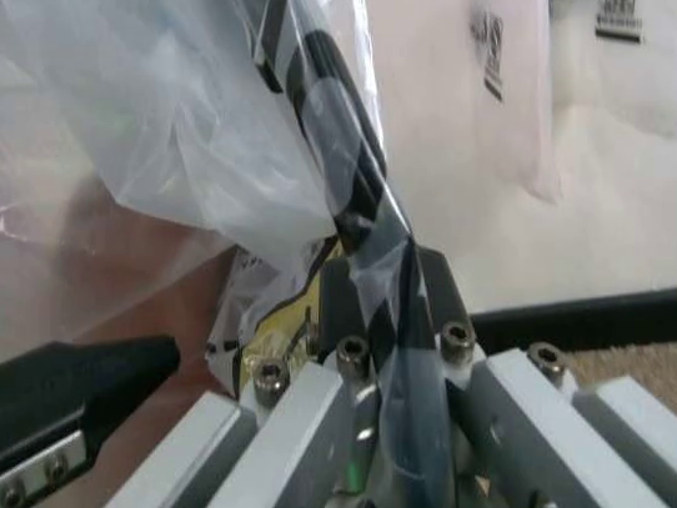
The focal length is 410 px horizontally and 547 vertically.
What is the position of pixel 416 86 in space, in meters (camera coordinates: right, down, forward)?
(0.074, -0.119, 0.383)

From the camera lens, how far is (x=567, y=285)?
424mm

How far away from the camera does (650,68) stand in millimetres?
260

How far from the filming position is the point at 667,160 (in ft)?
1.136

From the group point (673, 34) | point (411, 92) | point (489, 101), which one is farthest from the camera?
point (411, 92)

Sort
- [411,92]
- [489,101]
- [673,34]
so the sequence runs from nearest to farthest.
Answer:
[673,34] → [489,101] → [411,92]

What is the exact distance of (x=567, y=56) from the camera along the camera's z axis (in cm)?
31.9

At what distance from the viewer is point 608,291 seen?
413 millimetres

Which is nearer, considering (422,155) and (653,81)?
(653,81)

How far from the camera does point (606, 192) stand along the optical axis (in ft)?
1.225

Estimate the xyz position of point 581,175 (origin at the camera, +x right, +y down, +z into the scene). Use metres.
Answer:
(0.224, -0.054, 0.373)

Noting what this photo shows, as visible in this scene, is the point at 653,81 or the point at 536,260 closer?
the point at 653,81

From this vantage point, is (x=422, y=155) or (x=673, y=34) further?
(x=422, y=155)

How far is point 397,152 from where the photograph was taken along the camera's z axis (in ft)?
1.370

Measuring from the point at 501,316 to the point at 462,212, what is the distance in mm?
107

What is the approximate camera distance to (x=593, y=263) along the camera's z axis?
0.406 m

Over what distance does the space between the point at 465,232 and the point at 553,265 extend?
9.2 cm

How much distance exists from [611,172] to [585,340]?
145mm

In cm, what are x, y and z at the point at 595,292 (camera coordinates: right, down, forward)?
(26.4, 3.0, 41.9)

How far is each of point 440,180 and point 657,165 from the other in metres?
0.184

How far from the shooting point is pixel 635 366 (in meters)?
0.411

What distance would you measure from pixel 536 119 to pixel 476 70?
106mm

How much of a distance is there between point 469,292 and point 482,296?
0.050 feet
